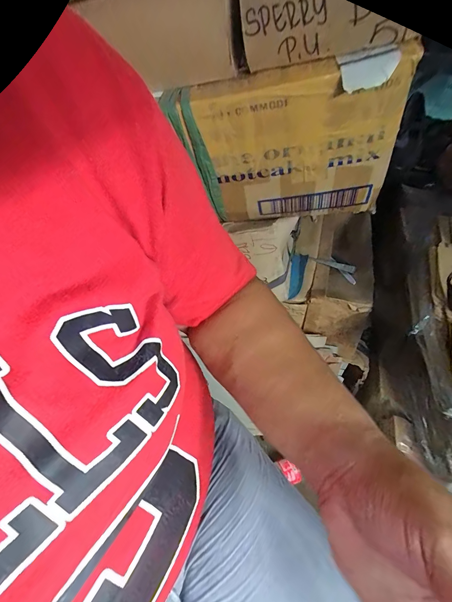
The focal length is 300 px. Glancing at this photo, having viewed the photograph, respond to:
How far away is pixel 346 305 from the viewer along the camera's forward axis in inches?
20.98

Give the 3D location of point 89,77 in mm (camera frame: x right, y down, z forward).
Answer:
(-64, -105, 142)

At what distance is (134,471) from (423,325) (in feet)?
1.368

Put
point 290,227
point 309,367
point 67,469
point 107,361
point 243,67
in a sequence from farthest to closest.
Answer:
point 290,227 → point 243,67 → point 309,367 → point 107,361 → point 67,469

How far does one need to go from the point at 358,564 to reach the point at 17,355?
0.650 feet

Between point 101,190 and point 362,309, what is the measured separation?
1.598ft

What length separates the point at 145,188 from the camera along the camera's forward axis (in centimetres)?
16.7

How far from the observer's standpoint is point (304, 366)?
0.732ft

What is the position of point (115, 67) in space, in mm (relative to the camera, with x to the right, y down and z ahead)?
(-56, -120, 154)

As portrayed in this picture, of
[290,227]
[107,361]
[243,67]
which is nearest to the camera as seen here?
[107,361]

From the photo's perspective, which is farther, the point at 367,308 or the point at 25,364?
the point at 367,308

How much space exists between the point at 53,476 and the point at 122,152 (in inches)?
6.07

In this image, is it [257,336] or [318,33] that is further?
[318,33]

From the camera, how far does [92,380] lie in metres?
0.143

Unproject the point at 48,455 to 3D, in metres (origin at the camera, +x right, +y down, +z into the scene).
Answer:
(-0.075, 0.065, 0.127)

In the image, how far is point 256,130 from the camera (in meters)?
0.356

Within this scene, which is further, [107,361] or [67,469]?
[107,361]

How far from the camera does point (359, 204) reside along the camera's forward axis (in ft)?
1.450

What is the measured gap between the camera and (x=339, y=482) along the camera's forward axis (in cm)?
16.8

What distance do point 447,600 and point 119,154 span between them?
238mm

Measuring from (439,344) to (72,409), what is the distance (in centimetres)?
43.9

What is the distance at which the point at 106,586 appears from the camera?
0.520 feet

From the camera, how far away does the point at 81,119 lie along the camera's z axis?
0.141 metres
